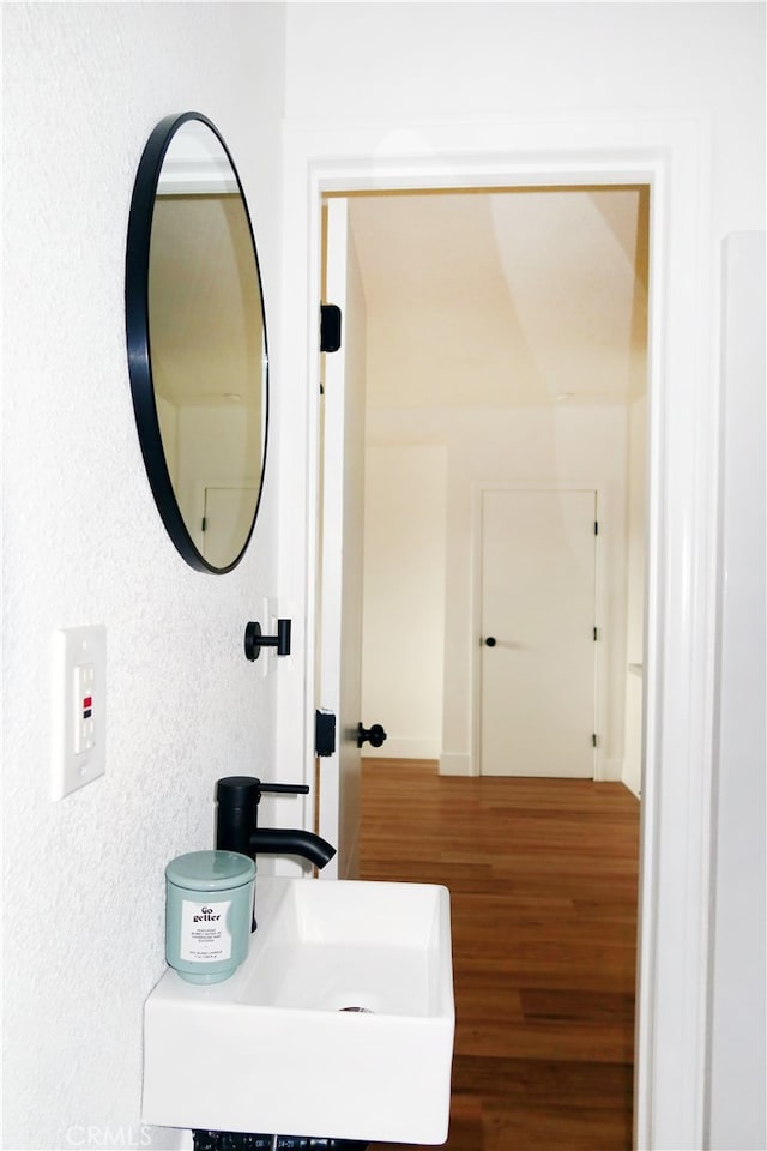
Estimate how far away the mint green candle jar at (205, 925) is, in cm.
82.4
